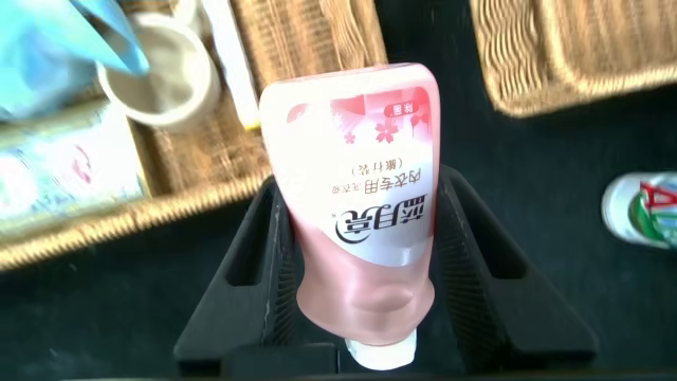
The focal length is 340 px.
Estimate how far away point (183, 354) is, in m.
0.064
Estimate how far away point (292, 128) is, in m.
0.088
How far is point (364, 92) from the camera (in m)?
0.086
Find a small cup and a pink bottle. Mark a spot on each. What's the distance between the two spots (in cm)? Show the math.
Small cup: at (167, 98), depth ≈ 20.1 cm
Pink bottle: at (351, 121), depth ≈ 8.6 cm
Offset in the image plane ≈ 10.8 cm
Depth offset = 20.1 - 8.6 = 11.5 cm
Straight-line distance = √(offset in the image plane² + depth offset²) = √(10.8² + 11.5²) = 15.8 cm
